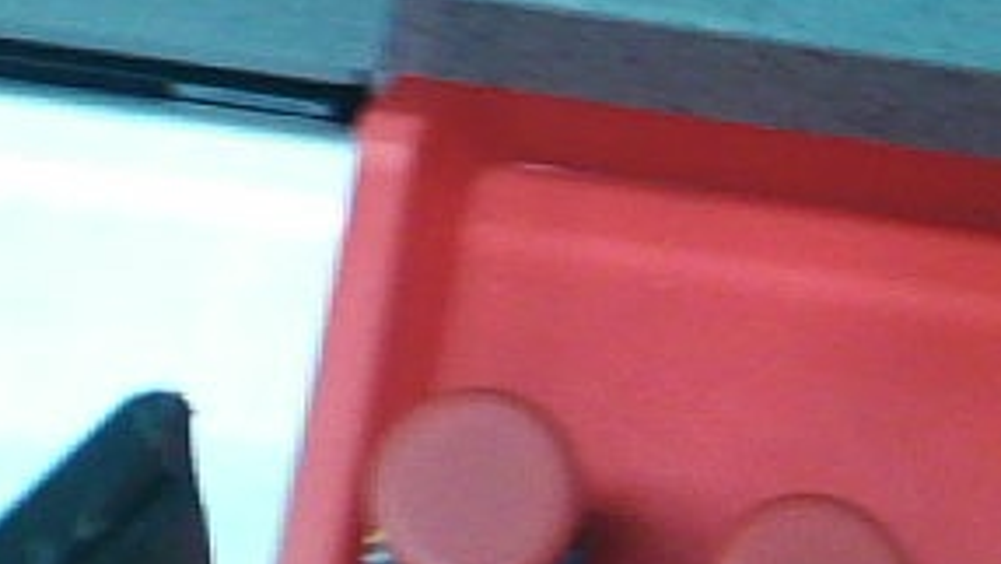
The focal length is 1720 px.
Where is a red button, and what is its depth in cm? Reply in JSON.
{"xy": [481, 502], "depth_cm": 30.6}
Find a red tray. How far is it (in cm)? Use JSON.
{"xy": [743, 310], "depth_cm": 40.8}
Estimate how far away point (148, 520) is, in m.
0.098
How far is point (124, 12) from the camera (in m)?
0.367
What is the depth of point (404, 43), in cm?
36.1
